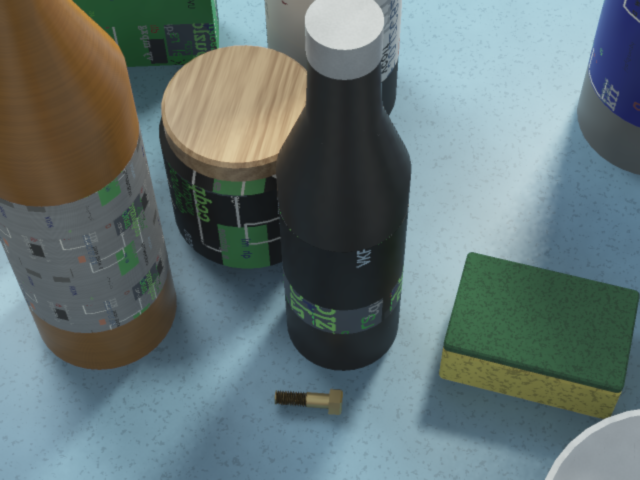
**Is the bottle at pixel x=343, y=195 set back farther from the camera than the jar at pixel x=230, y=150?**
no

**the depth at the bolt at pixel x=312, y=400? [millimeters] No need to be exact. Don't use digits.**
six hundred twenty millimetres

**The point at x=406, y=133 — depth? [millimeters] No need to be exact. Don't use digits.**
seven hundred twenty-five millimetres

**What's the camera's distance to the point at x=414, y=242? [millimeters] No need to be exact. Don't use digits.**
six hundred eighty-three millimetres

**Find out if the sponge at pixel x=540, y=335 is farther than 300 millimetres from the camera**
yes

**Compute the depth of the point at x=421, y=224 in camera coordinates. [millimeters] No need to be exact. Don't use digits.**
six hundred ninety millimetres

